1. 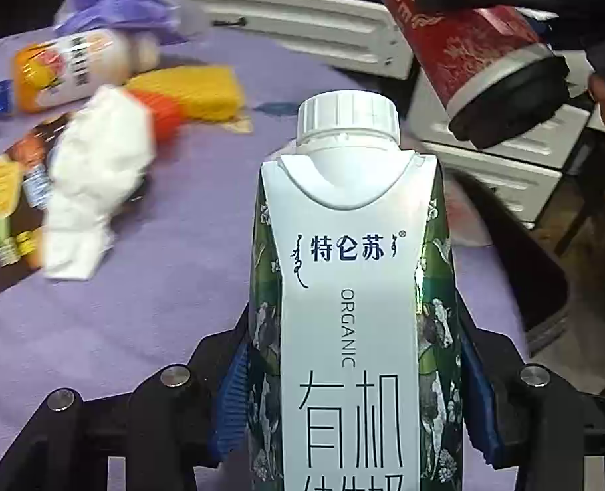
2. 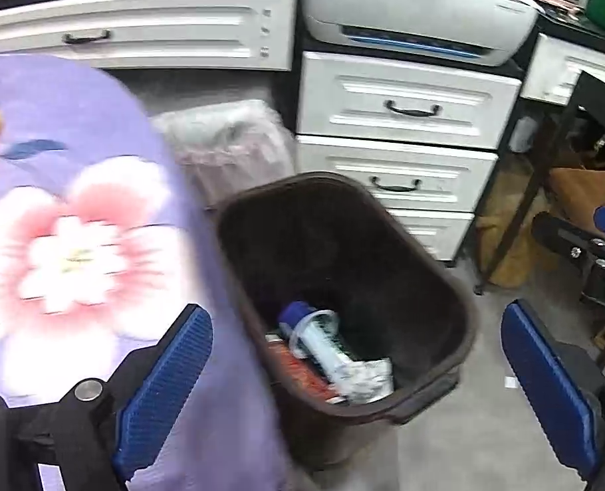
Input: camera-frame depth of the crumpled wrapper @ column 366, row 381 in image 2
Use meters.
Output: 0.546
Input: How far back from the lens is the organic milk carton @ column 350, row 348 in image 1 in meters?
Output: 0.075
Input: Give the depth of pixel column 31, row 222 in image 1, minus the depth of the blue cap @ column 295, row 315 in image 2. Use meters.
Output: -0.447
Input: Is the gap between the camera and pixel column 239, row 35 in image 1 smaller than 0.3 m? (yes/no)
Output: No.
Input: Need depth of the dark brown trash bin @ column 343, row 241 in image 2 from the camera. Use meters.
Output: 0.562
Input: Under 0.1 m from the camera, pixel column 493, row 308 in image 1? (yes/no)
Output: No.
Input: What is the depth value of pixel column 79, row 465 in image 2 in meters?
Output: 0.060
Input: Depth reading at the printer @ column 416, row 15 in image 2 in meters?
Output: 0.561
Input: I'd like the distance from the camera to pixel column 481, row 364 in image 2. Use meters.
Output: 0.910
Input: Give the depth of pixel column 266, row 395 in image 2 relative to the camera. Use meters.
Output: 0.260
